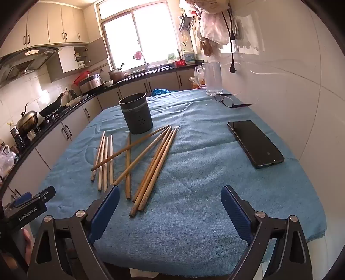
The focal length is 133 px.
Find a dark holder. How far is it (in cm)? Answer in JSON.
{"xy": [137, 114], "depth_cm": 34.0}
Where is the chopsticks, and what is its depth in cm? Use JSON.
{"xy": [152, 168], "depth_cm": 24.5}
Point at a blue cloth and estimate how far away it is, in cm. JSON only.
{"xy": [194, 164], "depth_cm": 24.2}
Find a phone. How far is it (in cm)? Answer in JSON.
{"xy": [255, 143], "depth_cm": 23.5}
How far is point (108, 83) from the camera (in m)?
1.56
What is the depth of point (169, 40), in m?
1.56
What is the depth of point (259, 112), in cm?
50.1
